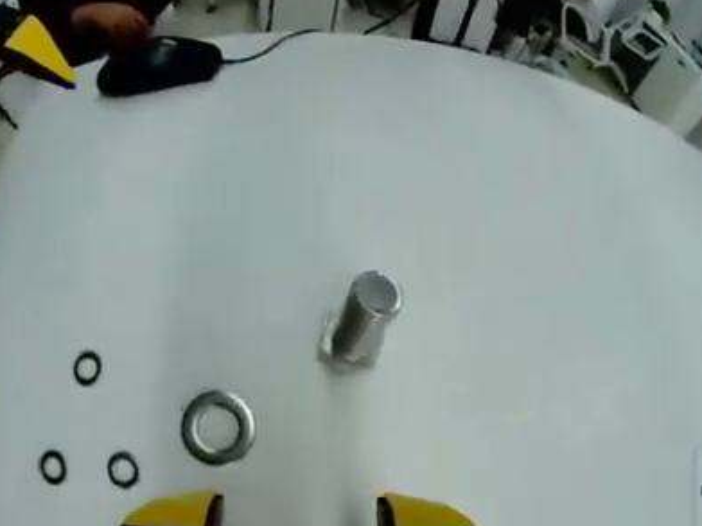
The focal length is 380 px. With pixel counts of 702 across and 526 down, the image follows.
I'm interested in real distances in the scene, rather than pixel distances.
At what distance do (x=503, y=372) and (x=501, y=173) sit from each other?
0.15 meters

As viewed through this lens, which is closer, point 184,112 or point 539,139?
point 184,112

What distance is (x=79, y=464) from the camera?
0.13m

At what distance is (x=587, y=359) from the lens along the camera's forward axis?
0.689ft

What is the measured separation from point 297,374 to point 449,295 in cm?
9.6

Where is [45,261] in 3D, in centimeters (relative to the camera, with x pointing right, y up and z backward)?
(-18.4, 1.0, -18.0)

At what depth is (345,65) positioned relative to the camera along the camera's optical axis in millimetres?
308

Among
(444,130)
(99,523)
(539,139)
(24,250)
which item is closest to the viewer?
(99,523)

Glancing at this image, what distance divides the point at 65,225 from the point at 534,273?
0.30 metres

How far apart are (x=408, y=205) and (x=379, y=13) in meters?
2.09

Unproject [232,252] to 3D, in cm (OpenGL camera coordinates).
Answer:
(-6.4, 0.7, -20.1)

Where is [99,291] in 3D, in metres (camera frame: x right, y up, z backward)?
(-0.137, -0.011, -0.177)

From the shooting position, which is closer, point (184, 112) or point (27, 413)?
point (27, 413)

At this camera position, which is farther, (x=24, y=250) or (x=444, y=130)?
(x=444, y=130)

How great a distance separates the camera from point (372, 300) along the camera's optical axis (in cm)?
12.8

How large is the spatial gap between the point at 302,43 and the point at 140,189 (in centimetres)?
21.3

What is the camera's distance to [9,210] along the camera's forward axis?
0.19 metres

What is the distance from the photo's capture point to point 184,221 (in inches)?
8.11

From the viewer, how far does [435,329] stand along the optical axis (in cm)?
19.9

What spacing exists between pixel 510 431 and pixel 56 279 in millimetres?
273

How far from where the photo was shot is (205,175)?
0.23 metres

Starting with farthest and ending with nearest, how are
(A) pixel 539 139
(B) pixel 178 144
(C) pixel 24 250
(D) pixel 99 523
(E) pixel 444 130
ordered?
(A) pixel 539 139, (E) pixel 444 130, (B) pixel 178 144, (C) pixel 24 250, (D) pixel 99 523

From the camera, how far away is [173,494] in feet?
0.44
